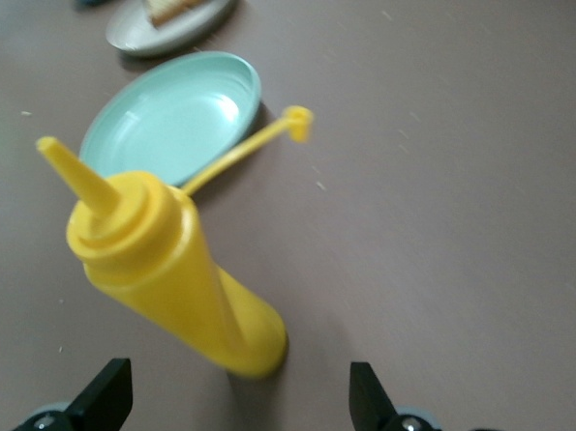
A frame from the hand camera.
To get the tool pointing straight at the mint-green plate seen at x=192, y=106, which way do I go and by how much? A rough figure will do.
Left 69 millimetres, up 168 millimetres.
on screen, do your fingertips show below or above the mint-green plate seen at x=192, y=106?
Below.
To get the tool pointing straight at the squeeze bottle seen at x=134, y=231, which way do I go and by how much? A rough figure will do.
Left 36 millimetres, up 64 millimetres.
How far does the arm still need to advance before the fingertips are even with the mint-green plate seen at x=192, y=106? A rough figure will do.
263 millimetres.
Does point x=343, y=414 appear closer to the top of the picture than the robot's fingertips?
No.
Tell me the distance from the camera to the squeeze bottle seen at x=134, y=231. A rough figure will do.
129 millimetres.
